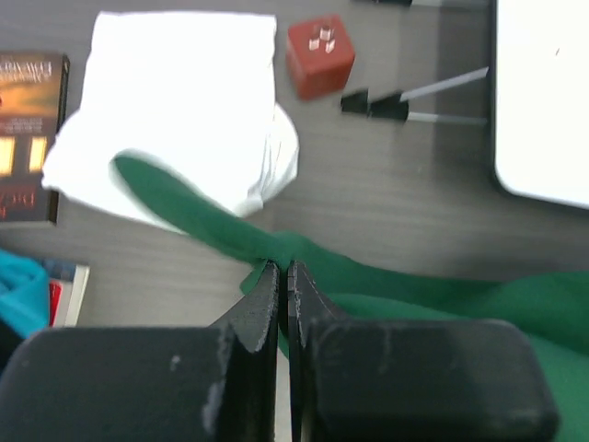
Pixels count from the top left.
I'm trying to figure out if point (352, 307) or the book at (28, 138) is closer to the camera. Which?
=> Point (352, 307).
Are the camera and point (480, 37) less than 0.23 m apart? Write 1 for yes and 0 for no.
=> 0
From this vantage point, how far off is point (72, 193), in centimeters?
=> About 35.2 cm.
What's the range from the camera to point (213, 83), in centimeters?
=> About 38.6 cm.
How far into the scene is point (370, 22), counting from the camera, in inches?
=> About 16.4 in.
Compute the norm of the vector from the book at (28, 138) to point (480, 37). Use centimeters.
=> About 51.6 cm.
